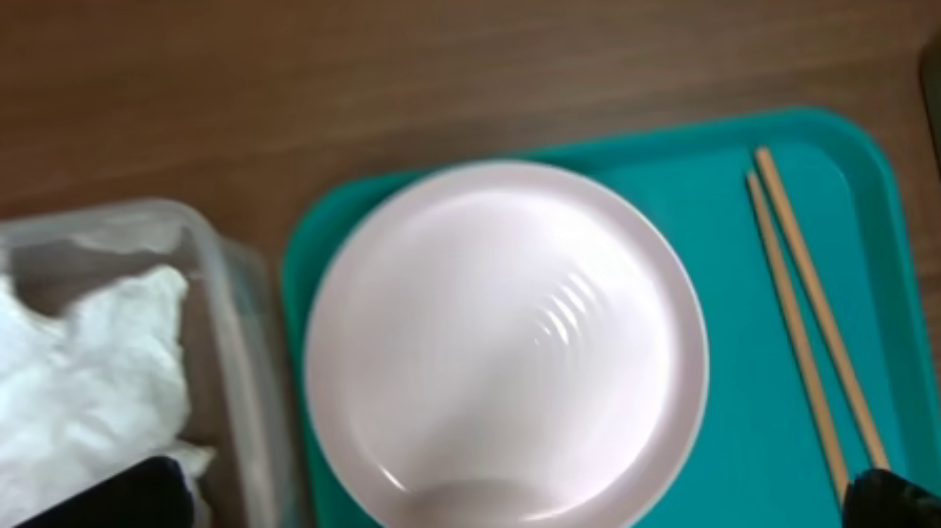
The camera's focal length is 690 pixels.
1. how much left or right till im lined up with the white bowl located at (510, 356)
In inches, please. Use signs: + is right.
-0.2
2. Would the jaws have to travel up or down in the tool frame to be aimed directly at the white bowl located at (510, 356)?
down
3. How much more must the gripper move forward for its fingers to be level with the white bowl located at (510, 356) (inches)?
8.3
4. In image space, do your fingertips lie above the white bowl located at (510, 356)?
no
